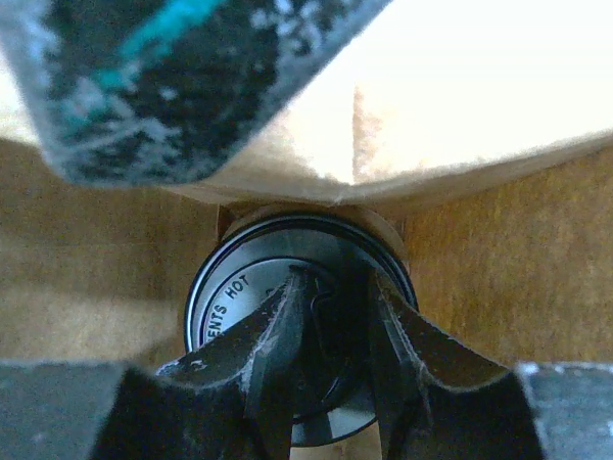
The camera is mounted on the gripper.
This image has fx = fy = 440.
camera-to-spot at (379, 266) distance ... 0.168 metres.
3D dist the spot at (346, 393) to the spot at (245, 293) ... 0.053 metres.
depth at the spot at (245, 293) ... 0.171 metres.
